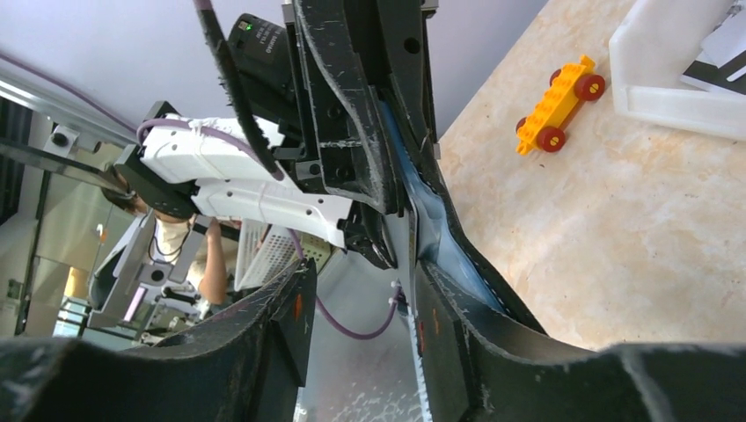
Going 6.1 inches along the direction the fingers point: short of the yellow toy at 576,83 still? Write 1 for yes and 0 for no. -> 1
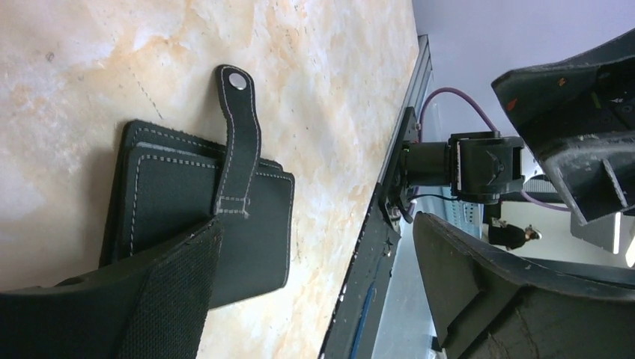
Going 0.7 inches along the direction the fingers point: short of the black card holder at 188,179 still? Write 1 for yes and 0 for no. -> 0
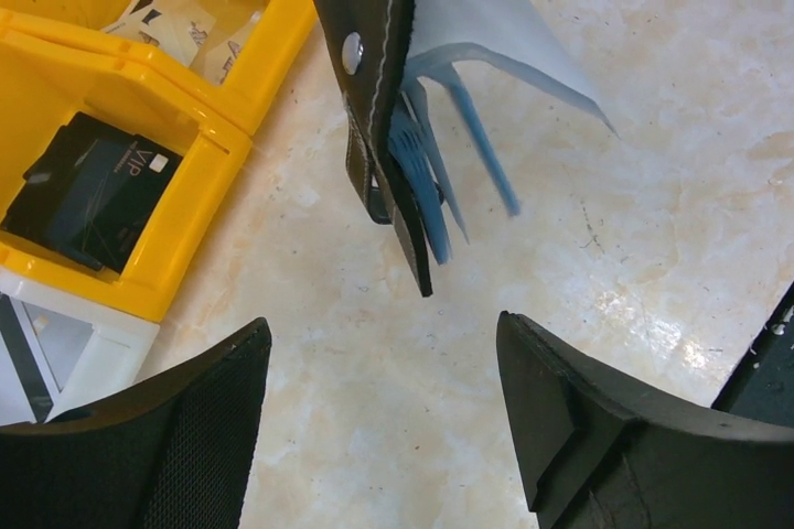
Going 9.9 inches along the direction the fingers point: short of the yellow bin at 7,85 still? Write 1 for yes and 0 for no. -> 0
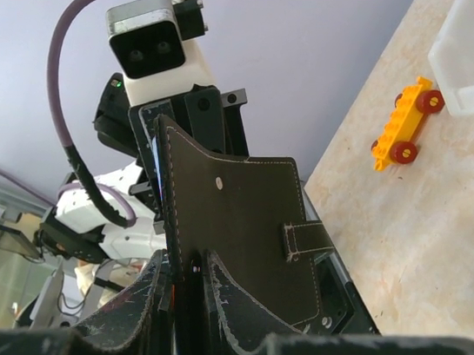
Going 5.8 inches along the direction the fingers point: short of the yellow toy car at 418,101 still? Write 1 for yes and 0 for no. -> 1
